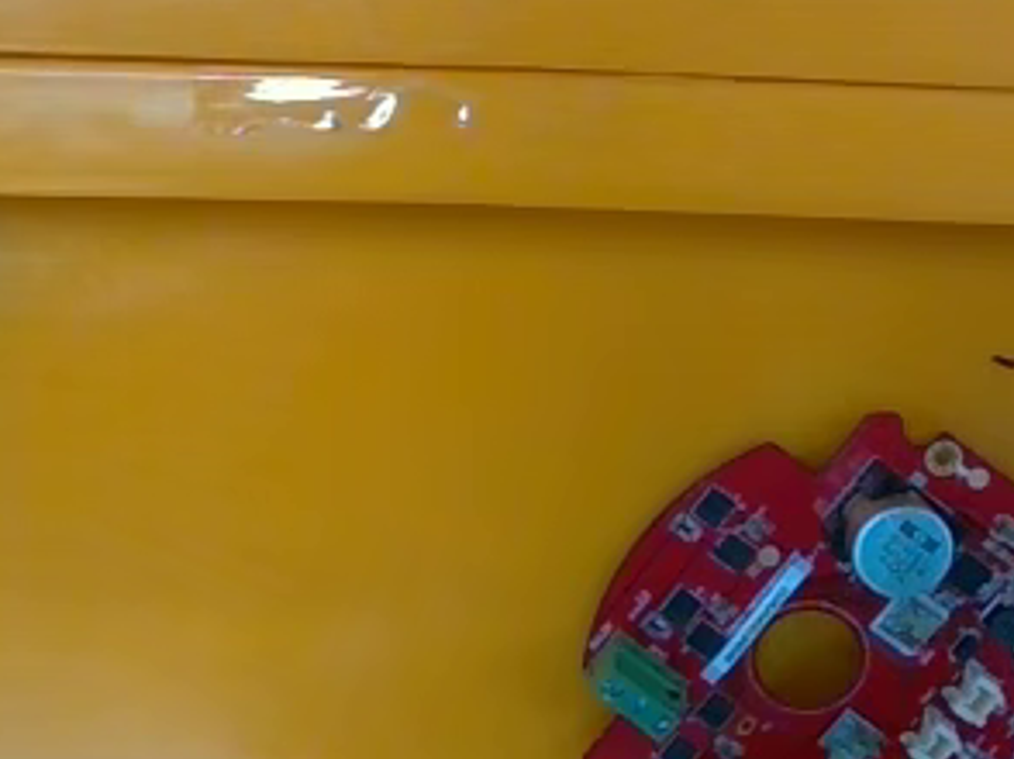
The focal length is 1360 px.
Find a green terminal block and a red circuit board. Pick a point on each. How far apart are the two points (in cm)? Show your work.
Green terminal block: at (622, 677), depth ≈ 23.3 cm
Red circuit board: at (715, 570), depth ≈ 23.8 cm
Gap in the image plane ≈ 2.5 cm
Depth gap = 23.8 − 23.3 = 0.5 cm
Total distance = √(gap in the image plane² + depth gap²) = √(2.5² + 0.5²) = 2.5 cm
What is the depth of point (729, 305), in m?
0.227
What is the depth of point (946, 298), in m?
0.227
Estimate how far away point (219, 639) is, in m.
0.246
